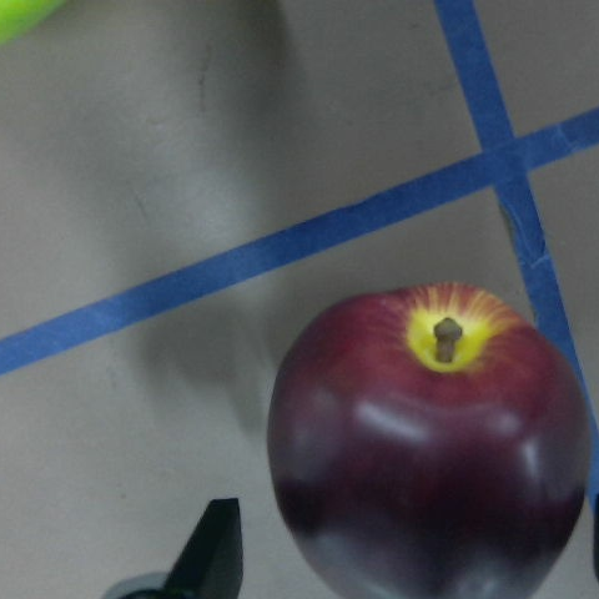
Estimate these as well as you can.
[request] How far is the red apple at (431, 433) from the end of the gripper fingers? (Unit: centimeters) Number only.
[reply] 5.1
